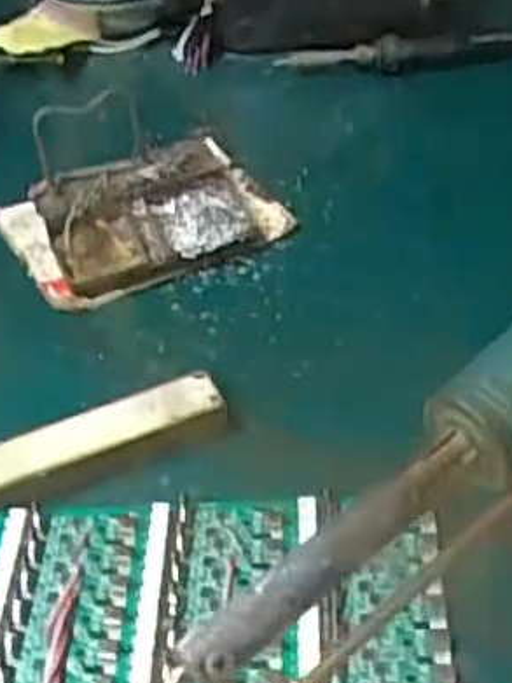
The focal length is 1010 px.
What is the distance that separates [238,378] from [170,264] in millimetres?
95

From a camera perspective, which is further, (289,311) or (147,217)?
(147,217)

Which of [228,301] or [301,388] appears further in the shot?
[228,301]

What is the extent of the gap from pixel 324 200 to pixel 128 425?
225 mm

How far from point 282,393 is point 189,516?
9.5 cm

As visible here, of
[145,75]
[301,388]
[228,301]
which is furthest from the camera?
[145,75]

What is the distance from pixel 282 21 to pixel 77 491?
0.434 meters

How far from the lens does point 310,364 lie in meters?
0.508

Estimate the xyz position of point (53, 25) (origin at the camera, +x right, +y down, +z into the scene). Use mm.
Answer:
(-152, -233, 794)

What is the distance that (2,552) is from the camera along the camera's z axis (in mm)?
412

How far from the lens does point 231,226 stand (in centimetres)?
58.0

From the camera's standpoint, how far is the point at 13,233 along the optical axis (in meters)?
0.619

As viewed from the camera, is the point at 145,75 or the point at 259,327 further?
the point at 145,75

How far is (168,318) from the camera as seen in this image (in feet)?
1.774

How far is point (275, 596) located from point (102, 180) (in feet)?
1.418

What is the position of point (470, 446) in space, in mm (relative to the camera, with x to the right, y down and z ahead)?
(50, 24, 232)

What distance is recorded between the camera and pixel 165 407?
462 millimetres

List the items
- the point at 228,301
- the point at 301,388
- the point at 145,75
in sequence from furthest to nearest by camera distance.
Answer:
the point at 145,75
the point at 228,301
the point at 301,388

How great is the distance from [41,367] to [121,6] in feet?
1.158

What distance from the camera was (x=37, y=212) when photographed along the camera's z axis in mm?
614

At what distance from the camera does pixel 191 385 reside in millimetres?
471

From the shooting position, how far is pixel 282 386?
1.645ft

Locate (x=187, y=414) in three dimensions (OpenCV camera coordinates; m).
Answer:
(-0.031, 0.033, 0.456)
